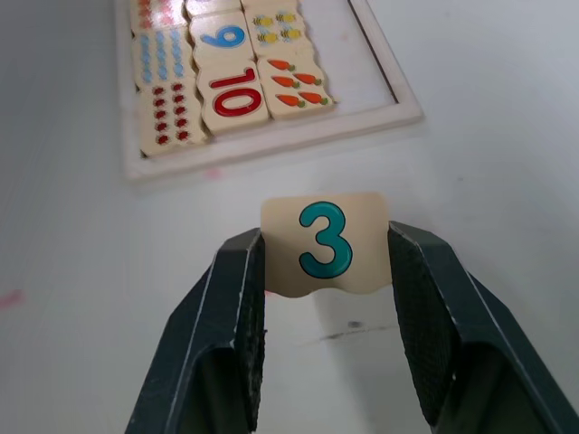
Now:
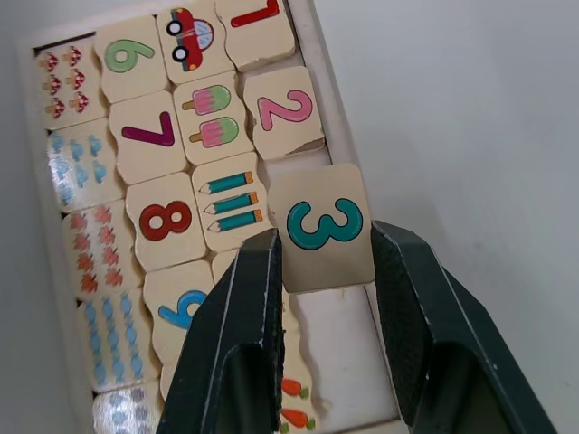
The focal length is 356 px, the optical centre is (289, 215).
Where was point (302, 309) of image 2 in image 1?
[315, 38]
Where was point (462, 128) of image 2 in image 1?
out of view
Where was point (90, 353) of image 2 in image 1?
[137, 74]
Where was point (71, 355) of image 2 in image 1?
[120, 80]
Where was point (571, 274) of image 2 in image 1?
[524, 17]
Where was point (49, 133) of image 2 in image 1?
out of view
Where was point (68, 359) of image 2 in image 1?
[116, 84]
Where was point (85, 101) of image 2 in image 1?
out of view
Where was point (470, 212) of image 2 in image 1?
out of view
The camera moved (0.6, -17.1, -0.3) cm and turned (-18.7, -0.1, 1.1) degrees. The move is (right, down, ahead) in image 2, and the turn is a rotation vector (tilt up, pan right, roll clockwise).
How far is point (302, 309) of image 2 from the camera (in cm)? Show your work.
In image 1: (315, 38)
Lens distortion: small
Without the rotation = (315, 38) rotated by (18.7, 0.1, -1.1) degrees = (317, -143)
Parallax in y = -143 - 309 = -452 px
Pixels from centre = -143 - 215 = -358 px
Depth = (focal length * move down - pixels from centre * move ahead) / parallax = (356 * (-17.1) - (-358) * (-0.3)) / (-452) = (-6087.6 - 107.4) / (-452) = -6195 / (-452) = 13.7 cm
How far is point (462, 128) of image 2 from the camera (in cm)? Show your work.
In image 1: out of view, so can't triangulate
Estimated depth ~ 13.9 cm
